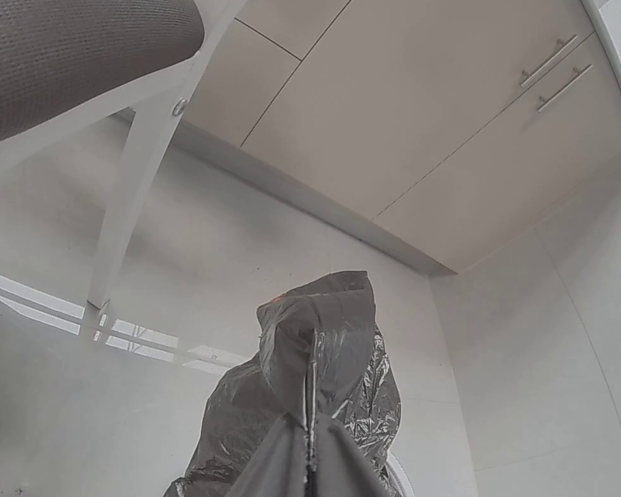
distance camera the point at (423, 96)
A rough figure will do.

That's 0.58 meters.

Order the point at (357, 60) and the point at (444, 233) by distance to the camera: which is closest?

Should be the point at (357, 60).

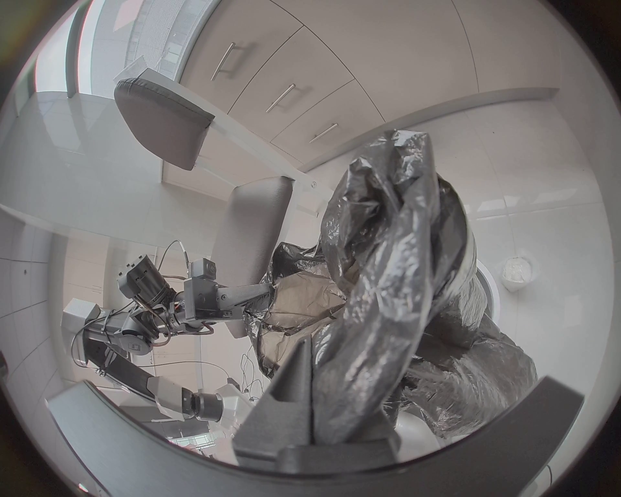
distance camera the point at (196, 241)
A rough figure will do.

That's 1.10 meters.

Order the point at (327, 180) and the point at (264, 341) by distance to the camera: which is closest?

Should be the point at (264, 341).

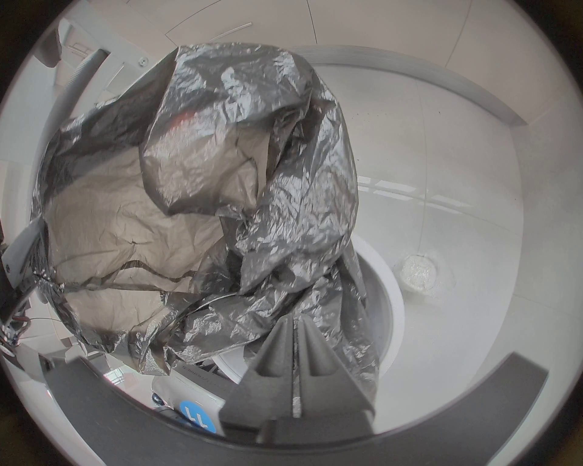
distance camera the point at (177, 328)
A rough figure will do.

That's 0.13 meters.

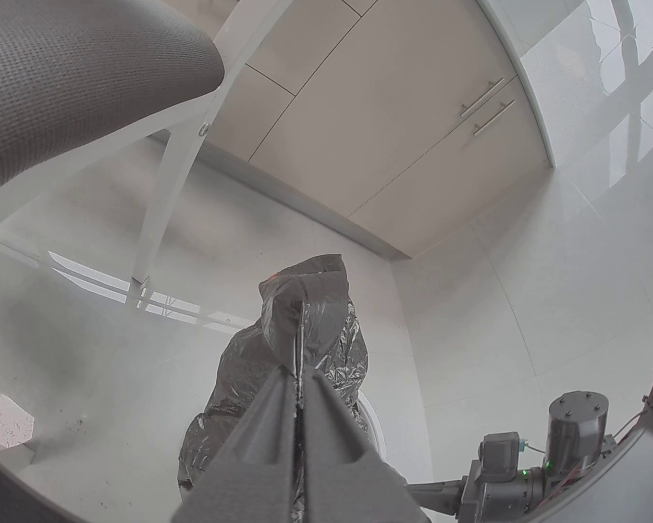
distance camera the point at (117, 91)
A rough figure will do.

That's 0.06 meters.

